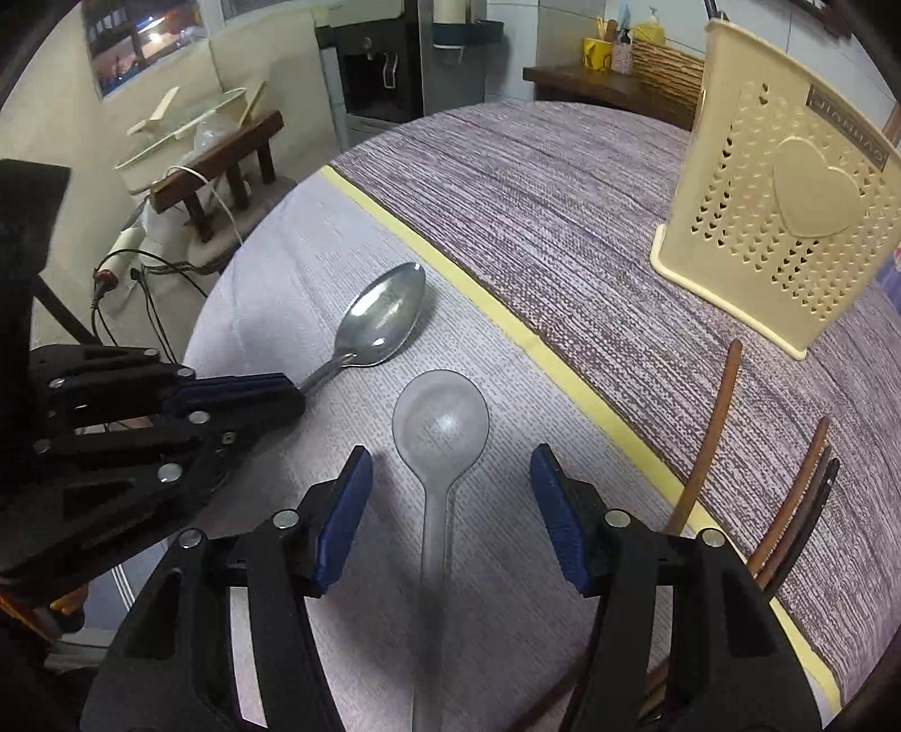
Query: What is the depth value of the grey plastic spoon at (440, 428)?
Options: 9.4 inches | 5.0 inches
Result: 5.0 inches
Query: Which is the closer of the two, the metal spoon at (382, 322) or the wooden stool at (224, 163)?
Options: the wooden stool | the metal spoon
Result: the metal spoon
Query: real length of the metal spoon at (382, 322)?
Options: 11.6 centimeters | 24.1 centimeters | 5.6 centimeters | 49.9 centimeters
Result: 5.6 centimeters
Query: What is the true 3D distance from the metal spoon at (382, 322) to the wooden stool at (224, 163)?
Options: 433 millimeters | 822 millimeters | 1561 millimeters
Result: 433 millimeters
